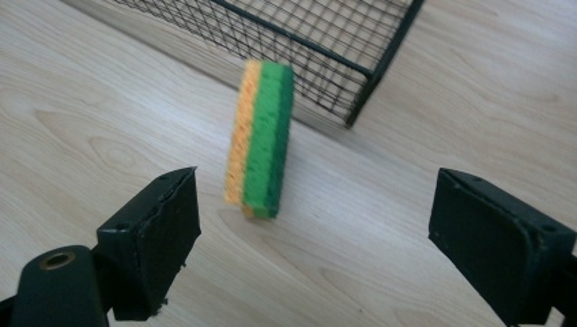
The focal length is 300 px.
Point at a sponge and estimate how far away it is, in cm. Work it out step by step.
Position in the image: (257, 156)
Opposite edges: (233, 135), (285, 142)
Size in the image = √((285 − 233)² + (142 − 135)²) = 52 px
Actual size ≈ 2.5 cm
Distance = focal length × actual size ÷ size in the image = 300 × 2.5 ÷ 52 = 14.4 cm
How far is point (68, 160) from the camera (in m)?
0.24
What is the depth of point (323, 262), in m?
0.22
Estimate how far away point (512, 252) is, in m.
0.07
